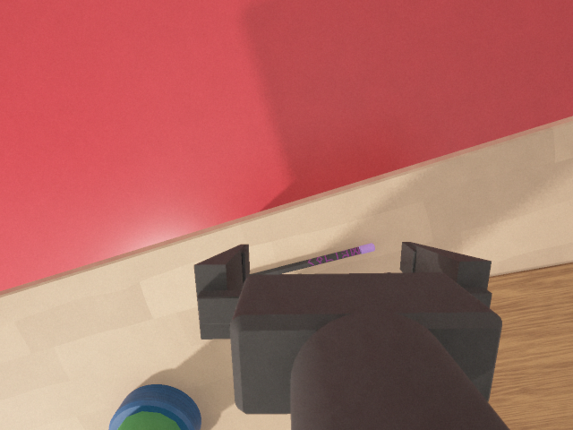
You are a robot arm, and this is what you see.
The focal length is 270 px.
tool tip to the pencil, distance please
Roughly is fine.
9 cm
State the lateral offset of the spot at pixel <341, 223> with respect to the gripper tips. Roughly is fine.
right by 3 cm
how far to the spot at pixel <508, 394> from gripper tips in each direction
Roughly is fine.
right by 21 cm, down by 19 cm, forward by 9 cm
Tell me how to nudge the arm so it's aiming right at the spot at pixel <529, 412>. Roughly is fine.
right by 24 cm, down by 21 cm
